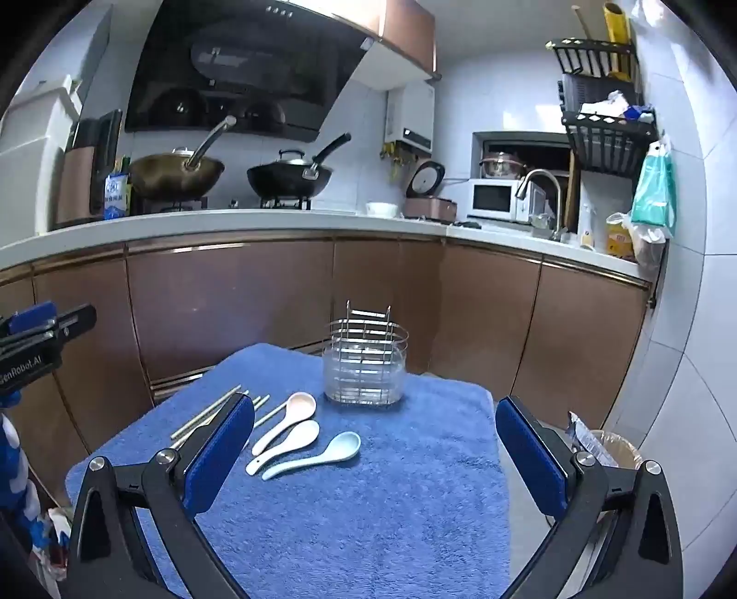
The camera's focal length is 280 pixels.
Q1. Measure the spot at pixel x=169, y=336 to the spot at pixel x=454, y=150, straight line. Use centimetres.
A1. 184.1 cm

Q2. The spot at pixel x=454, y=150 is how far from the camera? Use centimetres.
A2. 159.3 cm

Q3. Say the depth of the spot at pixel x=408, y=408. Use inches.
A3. 19.4 in

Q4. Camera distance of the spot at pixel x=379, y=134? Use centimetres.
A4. 145.8 cm

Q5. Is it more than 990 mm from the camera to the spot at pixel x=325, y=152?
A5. No

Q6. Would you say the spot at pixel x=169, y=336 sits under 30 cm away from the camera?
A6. No

